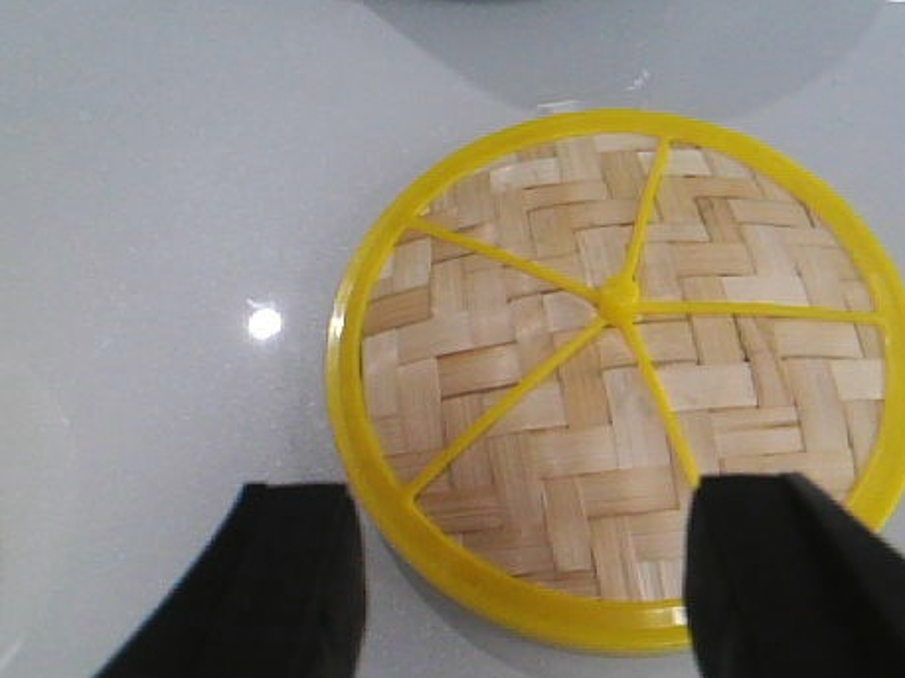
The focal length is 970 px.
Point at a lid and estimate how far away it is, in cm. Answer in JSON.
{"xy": [625, 366], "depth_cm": 34.1}
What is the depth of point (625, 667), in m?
0.33
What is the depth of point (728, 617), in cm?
9.3
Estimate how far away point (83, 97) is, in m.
0.47
